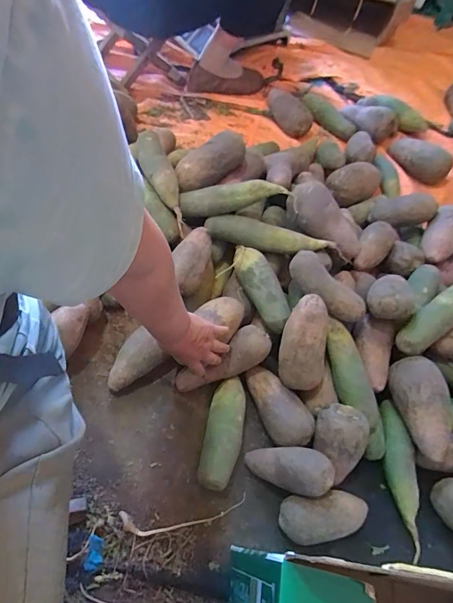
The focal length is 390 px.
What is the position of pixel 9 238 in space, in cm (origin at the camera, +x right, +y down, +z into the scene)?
(-8.2, -2.3, 13.6)

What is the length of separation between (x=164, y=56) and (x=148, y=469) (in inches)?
45.45

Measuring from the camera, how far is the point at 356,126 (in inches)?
44.05

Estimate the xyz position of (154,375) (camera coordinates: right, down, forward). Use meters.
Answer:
(-0.137, 0.138, 0.695)

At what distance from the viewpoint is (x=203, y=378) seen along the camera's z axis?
67.4cm

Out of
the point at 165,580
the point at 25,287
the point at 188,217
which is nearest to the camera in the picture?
the point at 25,287

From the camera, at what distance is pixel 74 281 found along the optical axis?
0.19 meters

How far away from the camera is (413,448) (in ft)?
2.21

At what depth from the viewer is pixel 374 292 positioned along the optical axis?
71.6 centimetres

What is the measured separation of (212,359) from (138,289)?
27.6 cm

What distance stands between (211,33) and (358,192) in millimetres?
621

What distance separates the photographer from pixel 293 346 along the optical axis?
648 millimetres

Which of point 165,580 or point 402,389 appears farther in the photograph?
point 402,389

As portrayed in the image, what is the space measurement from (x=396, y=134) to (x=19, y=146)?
1256 mm

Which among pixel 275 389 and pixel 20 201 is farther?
pixel 275 389

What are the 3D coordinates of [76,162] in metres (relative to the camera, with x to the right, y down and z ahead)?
(-0.060, -0.054, 0.148)

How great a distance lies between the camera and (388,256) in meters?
0.86

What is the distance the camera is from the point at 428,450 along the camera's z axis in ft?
2.14

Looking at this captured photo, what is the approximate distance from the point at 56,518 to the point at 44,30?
30.4 cm

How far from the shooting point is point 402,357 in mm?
719

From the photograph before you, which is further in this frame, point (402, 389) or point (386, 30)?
point (386, 30)

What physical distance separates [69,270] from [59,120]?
7.2 centimetres

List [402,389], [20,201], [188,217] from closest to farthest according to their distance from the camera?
1. [20,201]
2. [402,389]
3. [188,217]
